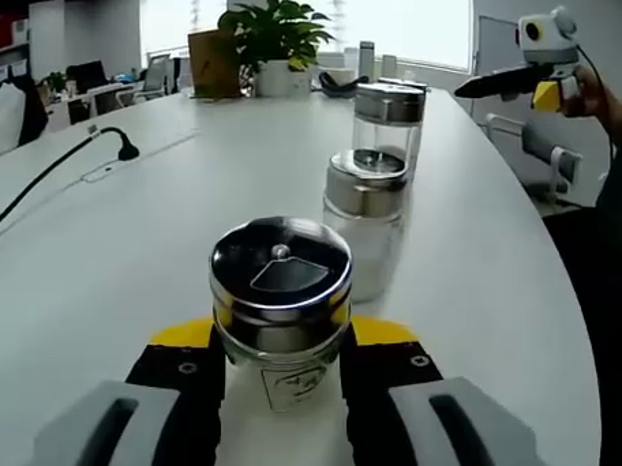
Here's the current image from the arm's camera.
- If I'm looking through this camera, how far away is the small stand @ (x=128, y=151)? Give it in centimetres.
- Approx. 36.6 centimetres.
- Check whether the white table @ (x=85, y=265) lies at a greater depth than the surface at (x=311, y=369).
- Yes.
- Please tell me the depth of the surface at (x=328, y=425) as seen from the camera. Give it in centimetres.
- Approx. 11.4 centimetres.
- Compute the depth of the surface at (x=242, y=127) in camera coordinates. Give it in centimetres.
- Approx. 52.7 centimetres.
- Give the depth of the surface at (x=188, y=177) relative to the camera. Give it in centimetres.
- Approx. 32.6 centimetres.
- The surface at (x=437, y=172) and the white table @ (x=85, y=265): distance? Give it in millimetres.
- Approx. 420 millimetres.
